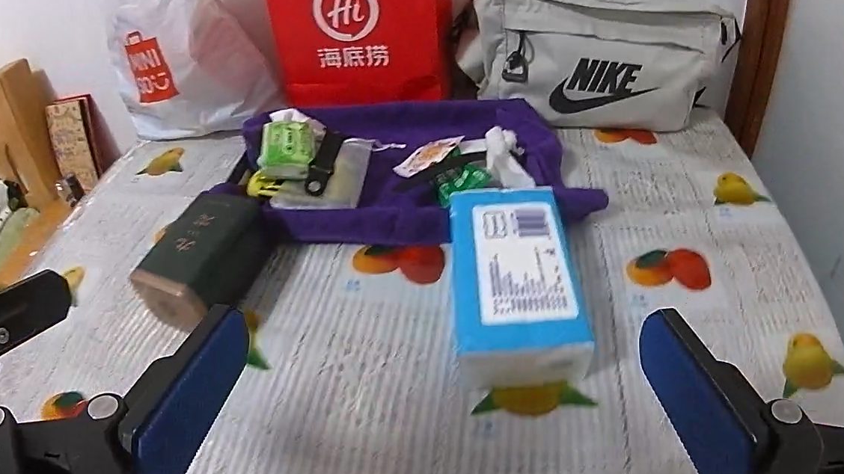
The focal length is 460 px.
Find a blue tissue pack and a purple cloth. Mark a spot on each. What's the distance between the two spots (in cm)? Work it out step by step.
Blue tissue pack: at (524, 331), depth ~ 28.0 cm
Purple cloth: at (391, 217), depth ~ 41.3 cm
Difference across the image ~ 11.7 cm
Depth difference = 41.3 - 28.0 = 13.3 cm
Straight-line distance = sqrt(difference across the image**2 + depth difference**2) = sqrt(11.7**2 + 13.3**2) = 17.7 cm
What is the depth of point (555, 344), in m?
0.273
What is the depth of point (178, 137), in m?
0.610
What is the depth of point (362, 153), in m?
0.488
